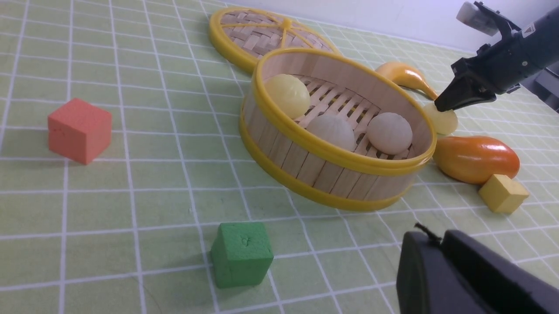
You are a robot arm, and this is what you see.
If a banner gradually covered the image from the top down, which of the yellow cube seen at (503, 193) or the green cube seen at (241, 247) would be hidden first?
The yellow cube.
In a nearest-first ordering of the yellow cube seen at (503, 193) and the green cube seen at (241, 247) by distance from the camera, would placing the green cube seen at (241, 247) second be wrong or correct?
Wrong.
Cropping slivers off the image's upper edge, which object is lost sooner, the yellow cube seen at (503, 193) or the green cube seen at (241, 247)?
The yellow cube.
If the yellow cube seen at (503, 193) and the green cube seen at (241, 247) exchange spots in this image, where does the green cube seen at (241, 247) sit relative to the yellow cube seen at (503, 193), left or right?
Right.
Sliding the yellow cube seen at (503, 193) toward the green cube seen at (241, 247)? Push it left or right, as the camera sees it?
Left.
